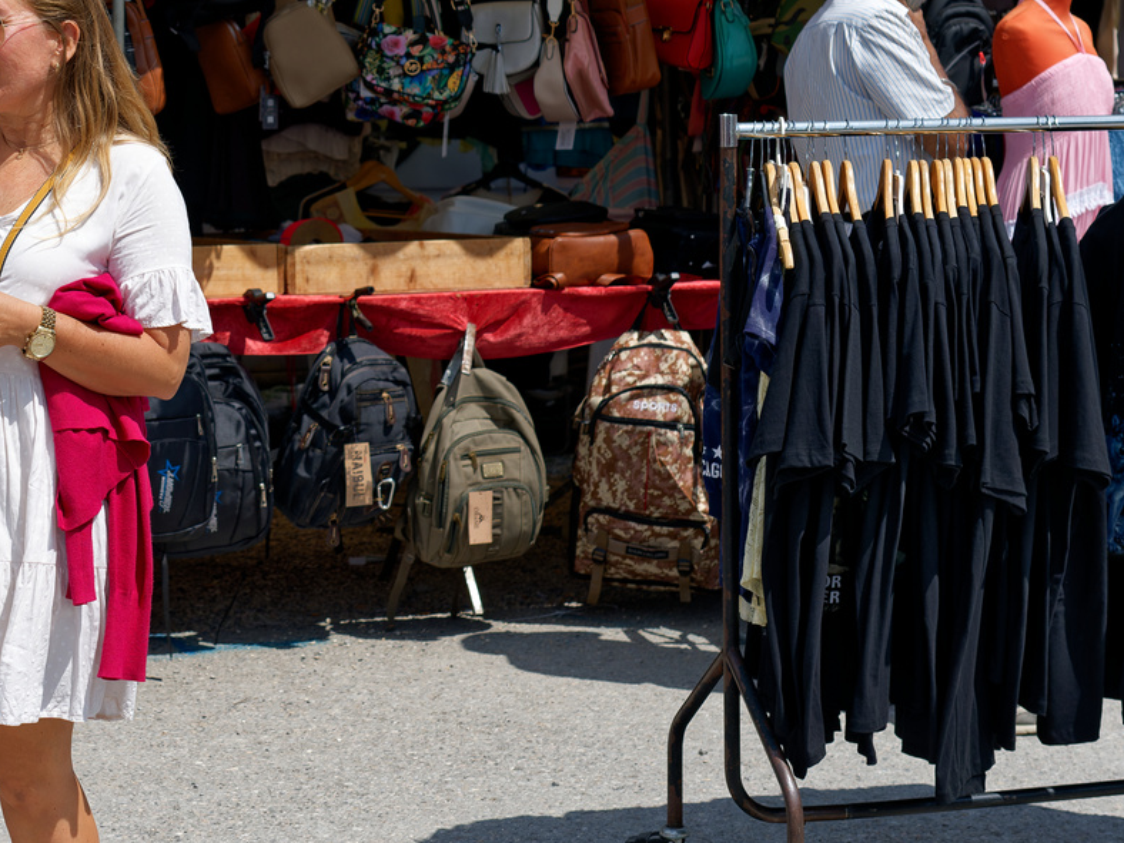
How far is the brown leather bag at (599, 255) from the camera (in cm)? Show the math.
Edge pixels: (531, 257), (653, 254)
Real size ≈ 37.6 cm
Size in pixels = √((653 - 531)² + (257 - 254)²) = 122 px
Focal length ≈ 2020 px
Depth = focal length · real size / size in pixels = 2020 · 37.6 / 122 = 622.6 cm
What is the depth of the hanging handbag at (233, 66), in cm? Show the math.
Edge pixels: (216, 22), (242, 109)
Real size ≈ 32.2 cm
Size in pixels = √((242 - 216)² + (109 - 22)²) = 91 px
Depth = focal length · real size / size in pixels = 2020 · 32.2 / 91 = 714.8 cm
